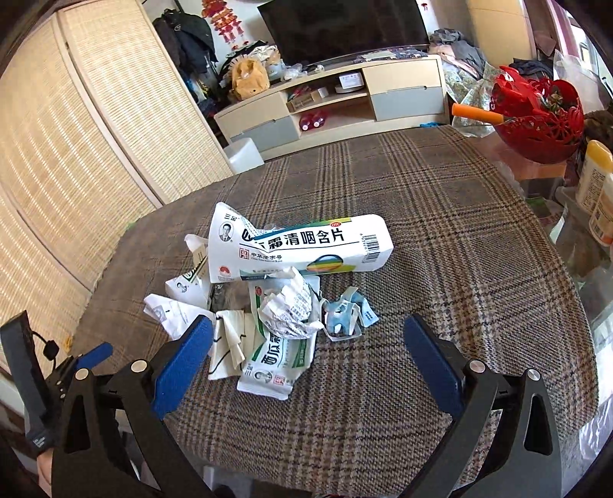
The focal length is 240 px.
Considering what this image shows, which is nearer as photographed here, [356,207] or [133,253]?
[356,207]

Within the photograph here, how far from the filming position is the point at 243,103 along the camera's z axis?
1245 millimetres

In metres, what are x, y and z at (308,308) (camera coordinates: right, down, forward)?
(0.002, 0.043, 0.178)

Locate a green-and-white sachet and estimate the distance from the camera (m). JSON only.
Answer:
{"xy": [273, 364], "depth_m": 0.175}

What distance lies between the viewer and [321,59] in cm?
125.0

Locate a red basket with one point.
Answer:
(540, 115)

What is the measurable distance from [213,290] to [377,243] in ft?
0.621

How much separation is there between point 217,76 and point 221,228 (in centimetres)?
194.6

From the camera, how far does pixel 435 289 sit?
7.44 inches

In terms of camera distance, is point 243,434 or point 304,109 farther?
point 304,109

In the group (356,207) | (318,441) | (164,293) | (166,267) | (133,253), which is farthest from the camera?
(133,253)

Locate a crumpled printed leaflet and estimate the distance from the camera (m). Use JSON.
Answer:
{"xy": [289, 310], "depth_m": 0.166}

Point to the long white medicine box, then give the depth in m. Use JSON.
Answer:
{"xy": [303, 244], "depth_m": 0.192}

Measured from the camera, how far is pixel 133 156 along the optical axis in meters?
0.631

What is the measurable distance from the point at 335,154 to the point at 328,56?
4.718 feet

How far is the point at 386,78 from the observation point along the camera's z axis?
1004mm

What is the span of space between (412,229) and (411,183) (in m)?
0.090

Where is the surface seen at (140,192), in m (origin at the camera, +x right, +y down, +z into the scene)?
(-0.616, -0.221, 0.700)

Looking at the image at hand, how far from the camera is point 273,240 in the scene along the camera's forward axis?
0.627ft

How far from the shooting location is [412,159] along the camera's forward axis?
1.085 ft

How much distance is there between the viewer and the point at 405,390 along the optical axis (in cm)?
14.5
